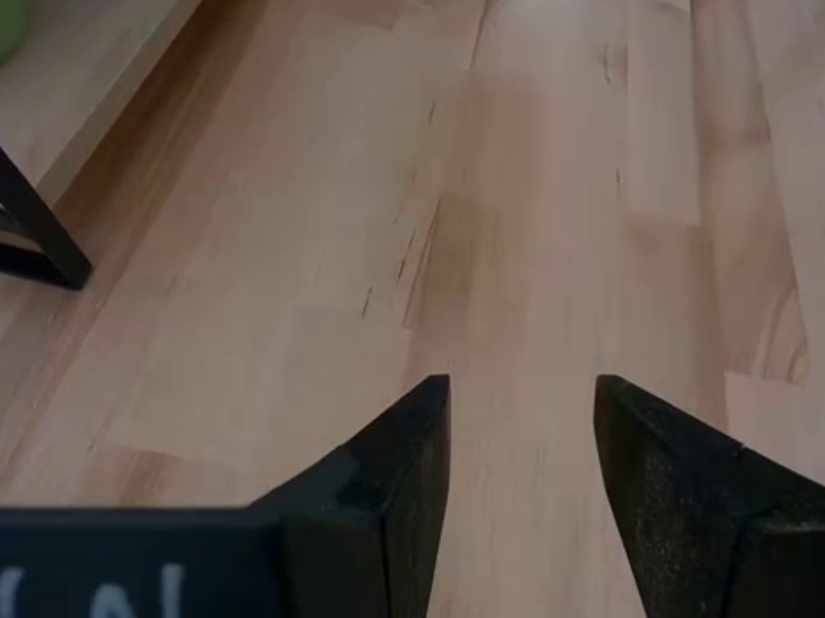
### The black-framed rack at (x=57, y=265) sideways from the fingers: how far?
15.5 cm left, roughly.

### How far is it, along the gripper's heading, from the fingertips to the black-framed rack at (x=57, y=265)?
The black-framed rack at (x=57, y=265): 8.9 cm.

